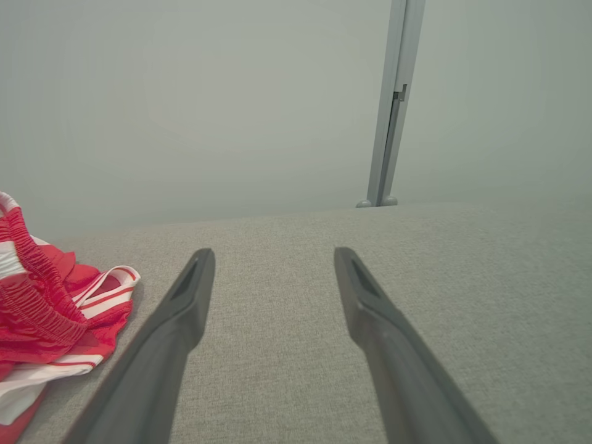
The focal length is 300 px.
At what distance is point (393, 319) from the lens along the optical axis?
0.241ft

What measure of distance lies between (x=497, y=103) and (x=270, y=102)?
1.721 ft

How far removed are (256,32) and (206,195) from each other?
34.7 centimetres

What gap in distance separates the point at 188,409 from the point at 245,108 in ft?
1.87

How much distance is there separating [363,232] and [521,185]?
27.55 inches

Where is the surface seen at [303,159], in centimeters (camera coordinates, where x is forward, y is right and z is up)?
(70.0, 1.6, 14.2)

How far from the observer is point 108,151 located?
2.025ft

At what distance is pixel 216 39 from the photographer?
56.3cm

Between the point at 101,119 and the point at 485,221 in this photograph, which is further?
the point at 101,119

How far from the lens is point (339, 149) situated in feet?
2.31

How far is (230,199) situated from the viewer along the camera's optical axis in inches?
28.26

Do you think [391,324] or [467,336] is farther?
[467,336]

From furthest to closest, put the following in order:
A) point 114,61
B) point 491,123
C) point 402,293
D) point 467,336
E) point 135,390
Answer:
point 491,123
point 114,61
point 402,293
point 467,336
point 135,390

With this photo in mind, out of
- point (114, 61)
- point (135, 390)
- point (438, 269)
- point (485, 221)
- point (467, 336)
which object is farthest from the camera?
point (114, 61)

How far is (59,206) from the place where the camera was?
0.65 m

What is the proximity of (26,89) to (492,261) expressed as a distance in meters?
0.80

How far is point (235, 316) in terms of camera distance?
25.3 cm

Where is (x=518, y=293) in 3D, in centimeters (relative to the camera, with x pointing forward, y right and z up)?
(27.5, 20.2, -6.5)

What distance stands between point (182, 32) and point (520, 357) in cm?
66.4

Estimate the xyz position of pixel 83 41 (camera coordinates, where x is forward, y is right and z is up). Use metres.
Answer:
(0.522, -0.380, 0.326)

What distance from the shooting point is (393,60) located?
639 millimetres

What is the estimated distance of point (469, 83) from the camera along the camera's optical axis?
2.251ft
